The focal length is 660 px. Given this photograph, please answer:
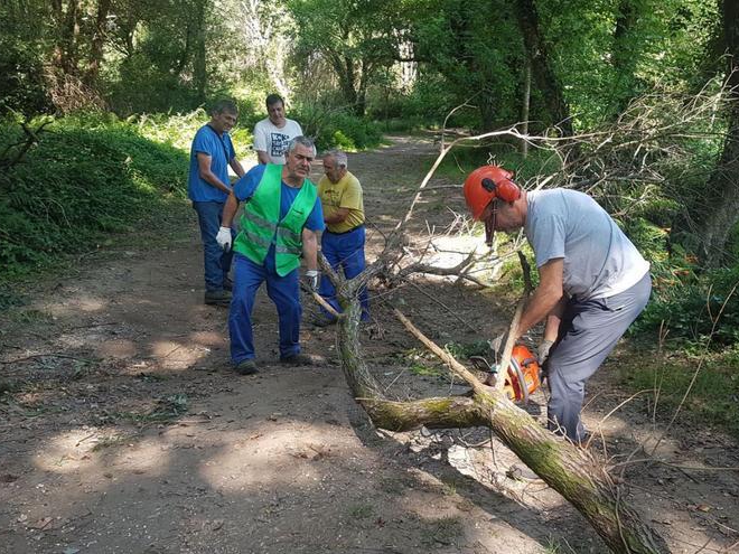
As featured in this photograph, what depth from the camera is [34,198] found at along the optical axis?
927cm

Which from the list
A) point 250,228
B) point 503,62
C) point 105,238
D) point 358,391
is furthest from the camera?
point 503,62

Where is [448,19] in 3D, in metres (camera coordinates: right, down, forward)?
(1.93, -6.29, 16.00)

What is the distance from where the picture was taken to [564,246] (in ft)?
10.9

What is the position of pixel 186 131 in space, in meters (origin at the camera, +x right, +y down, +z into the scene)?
(-5.02, -4.01, 18.53)

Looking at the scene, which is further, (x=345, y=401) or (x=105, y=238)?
(x=105, y=238)

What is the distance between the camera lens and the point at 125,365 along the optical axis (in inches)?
226

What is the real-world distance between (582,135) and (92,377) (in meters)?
4.61

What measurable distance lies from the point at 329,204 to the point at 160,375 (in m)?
2.23

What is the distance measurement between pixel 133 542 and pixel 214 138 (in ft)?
15.4

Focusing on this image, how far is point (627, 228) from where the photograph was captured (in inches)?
290

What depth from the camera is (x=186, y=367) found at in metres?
5.79

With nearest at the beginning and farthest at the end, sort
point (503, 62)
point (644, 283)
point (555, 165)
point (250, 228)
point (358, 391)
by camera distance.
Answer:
point (644, 283), point (358, 391), point (250, 228), point (555, 165), point (503, 62)

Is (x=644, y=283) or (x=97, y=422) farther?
(x=97, y=422)

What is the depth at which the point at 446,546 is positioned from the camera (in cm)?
322

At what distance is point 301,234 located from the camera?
5.37 m

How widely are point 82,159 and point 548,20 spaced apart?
8432mm

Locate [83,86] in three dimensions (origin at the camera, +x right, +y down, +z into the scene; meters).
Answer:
(-7.71, -5.15, 18.37)

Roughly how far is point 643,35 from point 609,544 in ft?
34.3

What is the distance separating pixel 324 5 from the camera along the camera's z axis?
3110cm

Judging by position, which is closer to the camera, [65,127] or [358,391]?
[358,391]

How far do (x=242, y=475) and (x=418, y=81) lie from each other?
1789 centimetres

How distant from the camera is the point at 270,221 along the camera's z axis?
5.21 m
